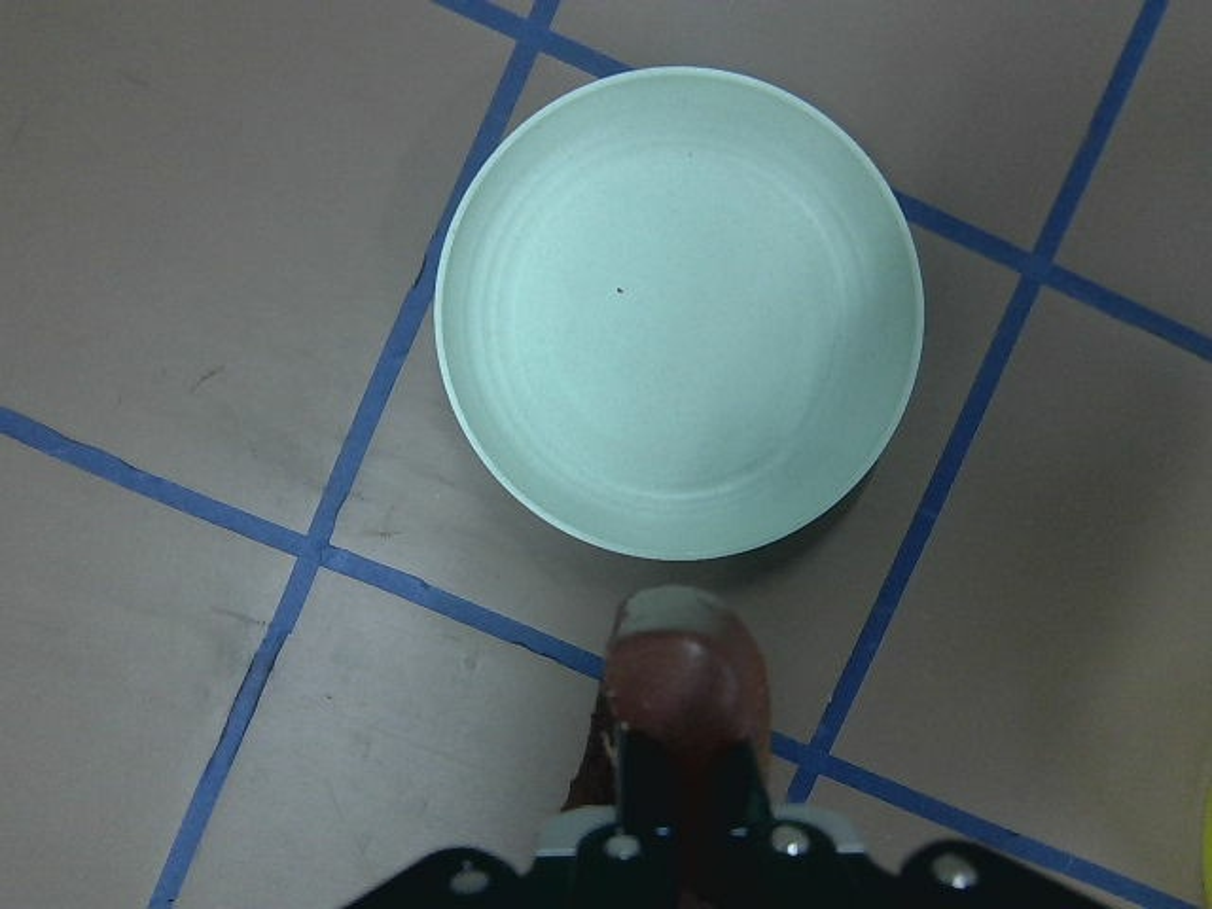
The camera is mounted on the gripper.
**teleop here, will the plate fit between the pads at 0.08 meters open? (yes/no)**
no

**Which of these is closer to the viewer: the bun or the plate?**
bun

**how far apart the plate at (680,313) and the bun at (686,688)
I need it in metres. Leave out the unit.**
0.252

